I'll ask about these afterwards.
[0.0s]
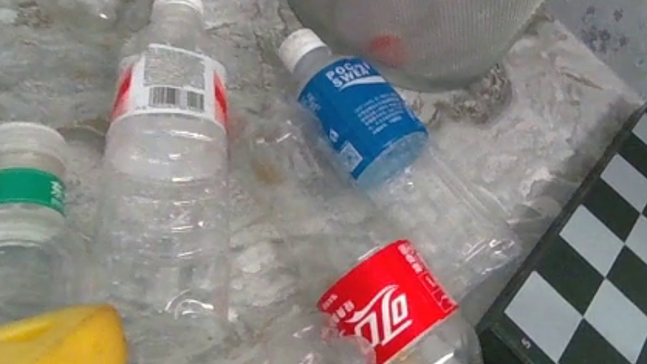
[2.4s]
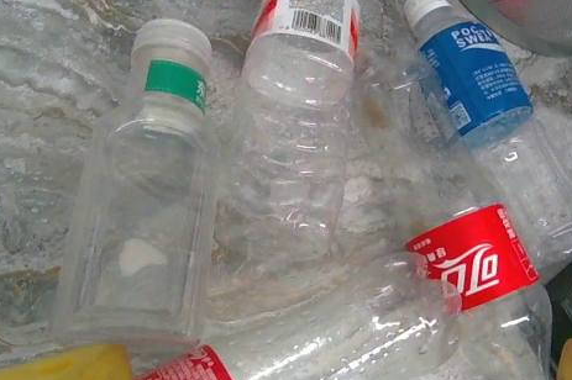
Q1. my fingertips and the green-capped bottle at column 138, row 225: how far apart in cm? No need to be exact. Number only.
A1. 14

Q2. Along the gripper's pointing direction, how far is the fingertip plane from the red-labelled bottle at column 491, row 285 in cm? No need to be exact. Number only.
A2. 13

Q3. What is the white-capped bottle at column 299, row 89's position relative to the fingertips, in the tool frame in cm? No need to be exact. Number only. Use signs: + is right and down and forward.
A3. -2, -1, 18

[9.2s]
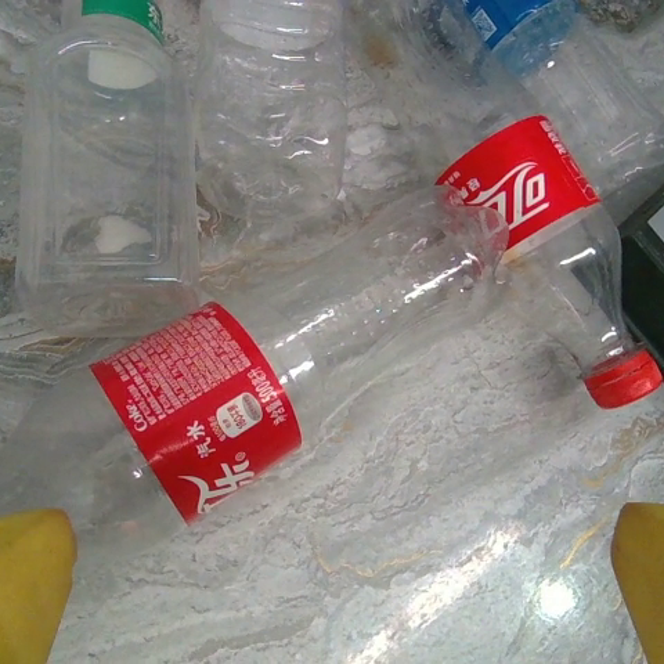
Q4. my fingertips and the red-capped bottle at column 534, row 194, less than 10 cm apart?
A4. nope

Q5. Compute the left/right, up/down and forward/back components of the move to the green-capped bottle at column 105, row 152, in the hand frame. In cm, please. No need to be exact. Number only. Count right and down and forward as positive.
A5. -8, -5, 12

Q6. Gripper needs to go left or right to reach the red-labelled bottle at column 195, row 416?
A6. left

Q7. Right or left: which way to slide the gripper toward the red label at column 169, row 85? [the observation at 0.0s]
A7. left

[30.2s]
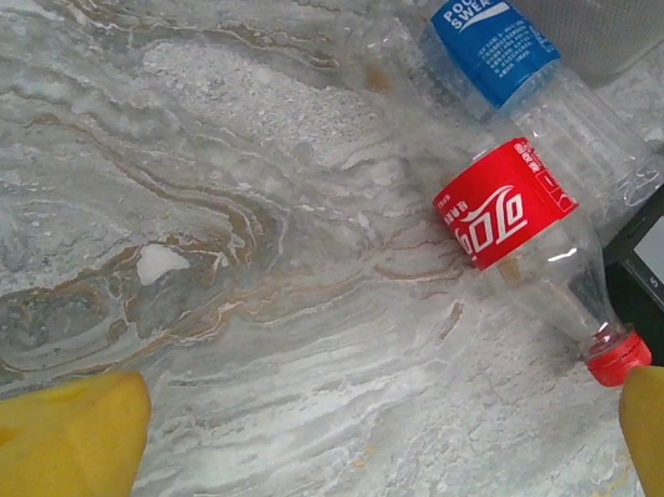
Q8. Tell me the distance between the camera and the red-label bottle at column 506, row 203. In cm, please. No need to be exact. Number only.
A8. 24

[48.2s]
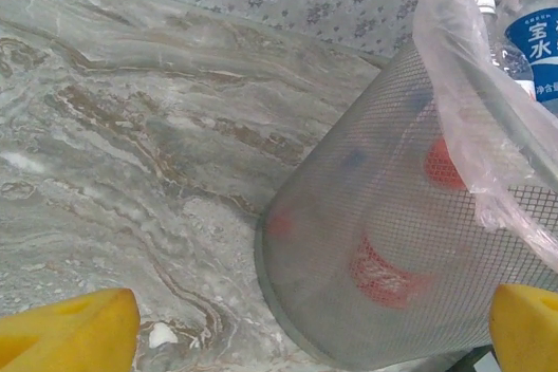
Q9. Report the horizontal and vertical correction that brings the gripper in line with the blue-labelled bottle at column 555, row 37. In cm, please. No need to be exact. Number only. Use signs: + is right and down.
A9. 16, -2

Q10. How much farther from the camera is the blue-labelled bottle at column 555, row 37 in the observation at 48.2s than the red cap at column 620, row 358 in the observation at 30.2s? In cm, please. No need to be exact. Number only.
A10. 4

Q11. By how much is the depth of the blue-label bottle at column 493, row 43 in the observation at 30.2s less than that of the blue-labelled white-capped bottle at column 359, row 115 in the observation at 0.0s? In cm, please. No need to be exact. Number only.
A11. 9

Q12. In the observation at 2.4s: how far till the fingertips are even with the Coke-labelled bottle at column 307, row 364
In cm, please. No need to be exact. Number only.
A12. 8

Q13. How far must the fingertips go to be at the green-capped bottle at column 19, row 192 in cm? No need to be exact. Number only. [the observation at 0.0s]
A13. 24

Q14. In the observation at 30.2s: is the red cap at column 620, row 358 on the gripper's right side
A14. yep

